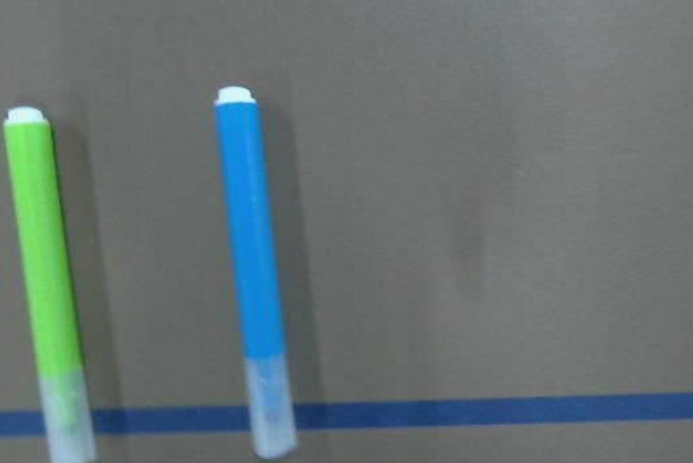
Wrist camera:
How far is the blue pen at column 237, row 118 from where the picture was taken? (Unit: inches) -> 8.7 inches
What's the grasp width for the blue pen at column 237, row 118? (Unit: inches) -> 0.6 inches
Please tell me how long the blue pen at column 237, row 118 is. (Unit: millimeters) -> 141 millimeters
